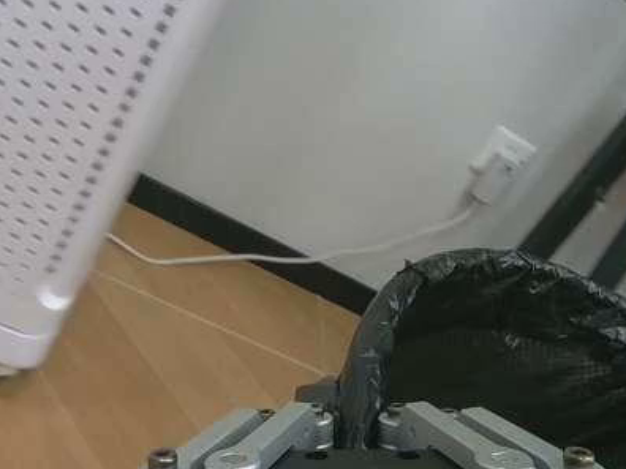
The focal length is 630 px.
- length the wall socket please
(1) 12.6 centimeters (2) 39.5 centimeters (3) 18.5 centimeters (4) 27.0 centimeters
- 1
- From this photo, how wide is the wall socket?
(1) 10.7 centimeters (2) 7.5 centimeters
- 2
